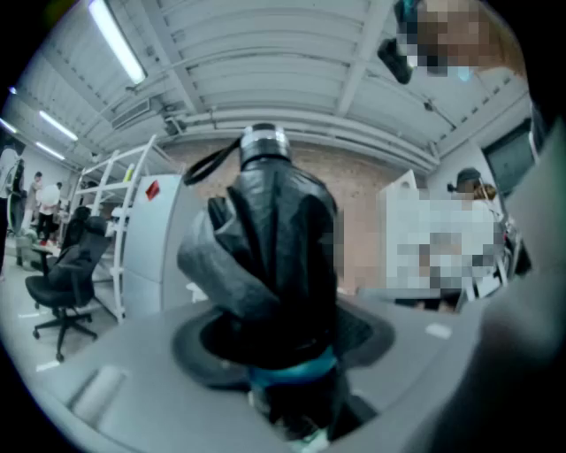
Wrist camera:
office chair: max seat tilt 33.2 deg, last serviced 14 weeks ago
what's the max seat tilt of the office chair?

33.2 deg

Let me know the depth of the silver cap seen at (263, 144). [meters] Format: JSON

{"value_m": 0.098}

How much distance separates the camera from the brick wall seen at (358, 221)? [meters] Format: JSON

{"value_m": 1.440}

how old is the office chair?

Can't tell from the photo.

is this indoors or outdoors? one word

Indoors

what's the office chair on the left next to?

The office chair is next to a white metal rack.

